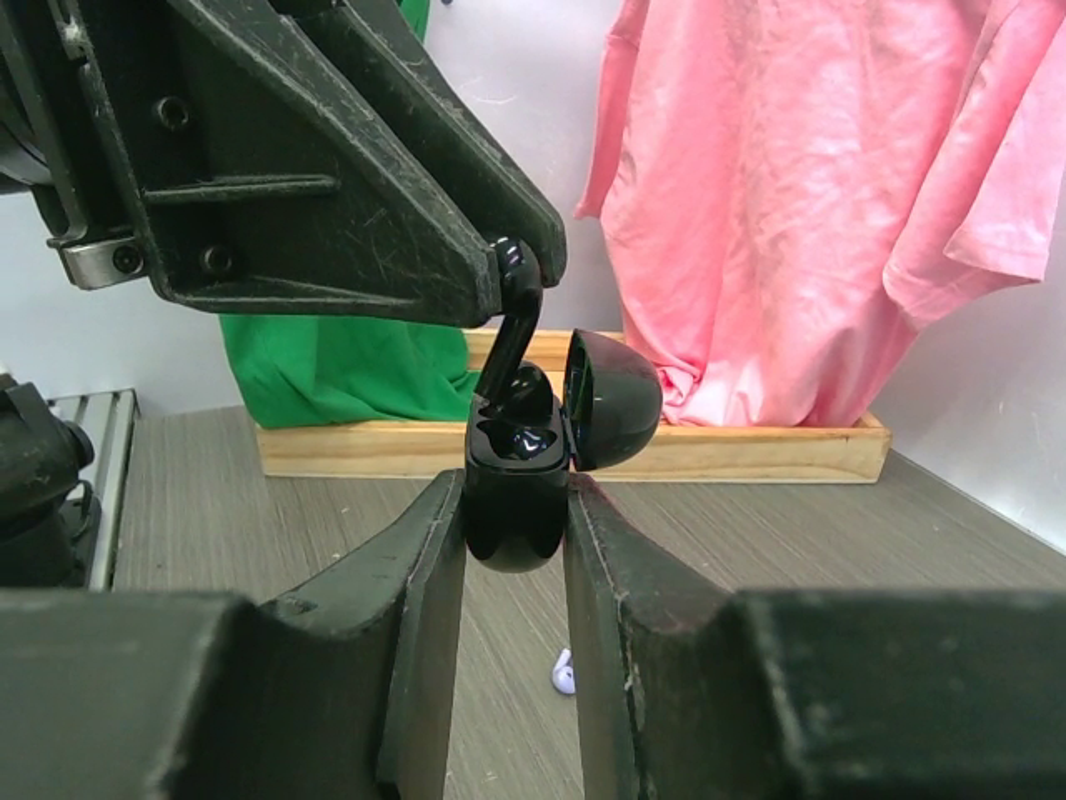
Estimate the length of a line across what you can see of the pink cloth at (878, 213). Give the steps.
Actual span ~ 42.2 cm
Edges: (578, 213), (1053, 213)
Apparent span = 1053 - 578 = 475 px
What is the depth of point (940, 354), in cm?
63.5
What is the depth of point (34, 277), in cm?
62.5
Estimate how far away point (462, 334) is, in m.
0.731
